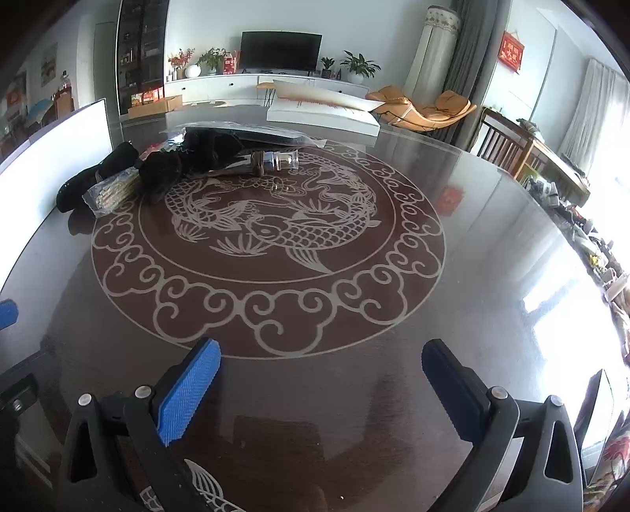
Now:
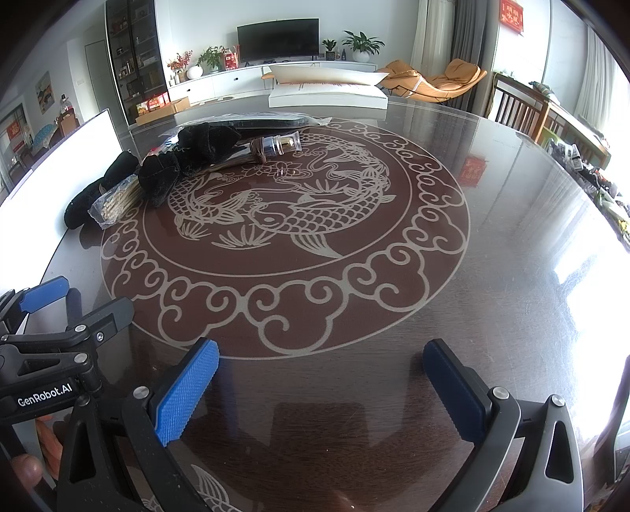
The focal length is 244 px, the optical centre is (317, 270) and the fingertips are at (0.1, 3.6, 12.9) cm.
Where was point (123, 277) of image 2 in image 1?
[116, 269]
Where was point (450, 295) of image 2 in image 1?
[425, 313]
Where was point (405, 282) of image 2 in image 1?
[386, 300]
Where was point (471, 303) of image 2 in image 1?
[443, 321]
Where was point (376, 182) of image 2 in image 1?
[364, 207]
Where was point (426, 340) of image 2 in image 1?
[403, 350]
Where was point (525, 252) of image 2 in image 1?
[494, 279]
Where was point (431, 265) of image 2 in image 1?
[410, 286]
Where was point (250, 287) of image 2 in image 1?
[247, 292]
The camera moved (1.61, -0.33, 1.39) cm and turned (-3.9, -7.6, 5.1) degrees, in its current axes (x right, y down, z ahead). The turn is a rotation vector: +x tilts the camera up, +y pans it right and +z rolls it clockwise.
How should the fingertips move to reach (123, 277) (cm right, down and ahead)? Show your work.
Match in image 1: (116, 269)
Lens distortion: significant, but it mostly cancels in the depth
Without the rotation = (116, 269) rotated by (3.9, 7.6, -5.1) degrees = (165, 268)
Disparity in x = 165 - 123 = 42 px
Pixels from centre = 165 - 317 = -152 px
Depth = (focal length * move right - pixels from centre * move ahead) / disparity = (244 * 1.61 - (-152) * 1.39) / 42 = (392.84 - (-211.28)) / 42 = 604.12 / 42 = 14.4 cm
Right of the camera ≈ -15.1 cm
Down from the camera ≈ 0.5 cm
Offset = (right, down, depth) - fingertips = (-15.1, 0.5, 14.4) - (0.1, 3.6, 12.9) = (-15.2, -3.1, 1.5) cm
Would closing now pinch that exact spot? no
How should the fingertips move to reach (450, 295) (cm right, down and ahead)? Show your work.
Match in image 1: (425, 313)
Lens distortion: too large to triangulate
Estimated depth ≈ 13.3 cm
Right of the camera ≈ 8.1 cm
Down from the camera ≈ 1.5 cm
Offset = (right, down, depth) - fingertips = (8.1, 1.5, 13.3) - (0.1, 3.6, 12.9) = (8.0, -2.1, 0.4) cm
Would closing now pinch that exact spot? no
